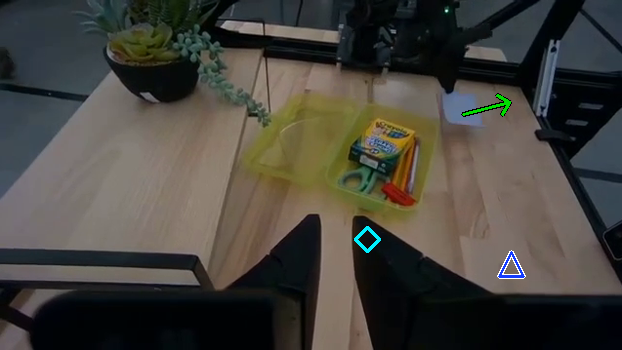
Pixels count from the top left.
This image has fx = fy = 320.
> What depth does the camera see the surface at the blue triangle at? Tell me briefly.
Estimated at 16.2 in.
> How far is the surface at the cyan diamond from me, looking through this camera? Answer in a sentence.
I'd estimate 3.4 in.
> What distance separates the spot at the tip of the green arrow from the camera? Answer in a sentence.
The spot at the tip of the green arrow sits about 26.5 in away.
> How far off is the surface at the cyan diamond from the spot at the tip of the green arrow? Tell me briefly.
Roughly 29.0 in.
